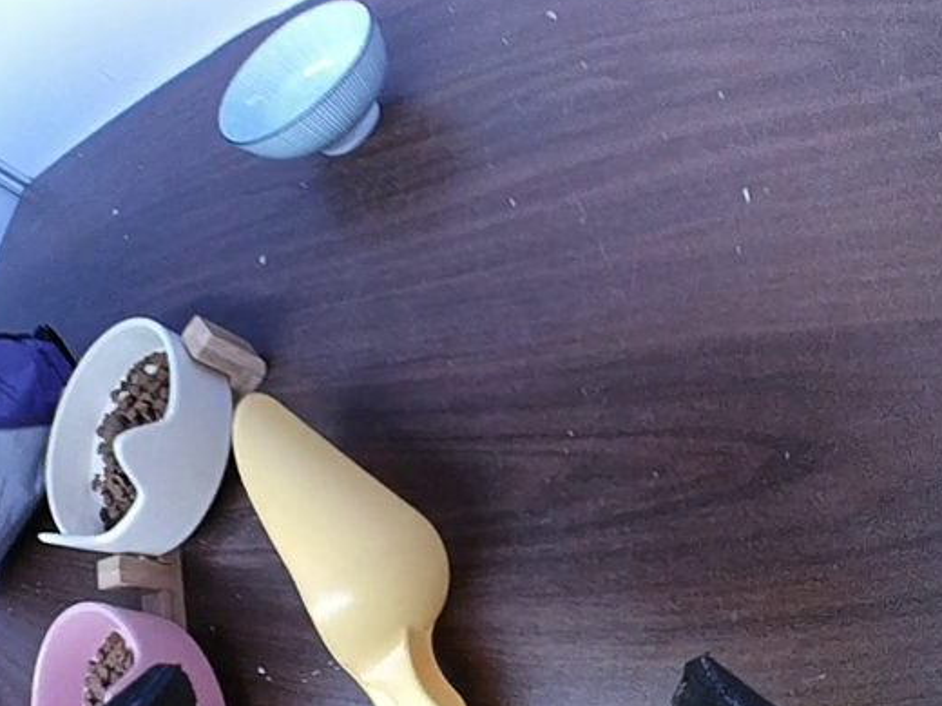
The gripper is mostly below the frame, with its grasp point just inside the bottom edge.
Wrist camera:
How far is the yellow scoop at x=366, y=563 from where the fingertips are? (Unit: cm)

~9.8 cm

How much must you move, and which ways, to put your fingers on the small pale blue bowl at x=330, y=114? (Unit: cm)

left: 5.0 cm, then up: 9.1 cm, then forward: 26.3 cm

How far is the pink bowl at x=80, y=630 in front of your fingers, counting only the direction they point? (Unit: cm)

~13.0 cm

Can you see if the pink bowl at x=80, y=630 is left of the fingertips? Reply YES or NO.

YES

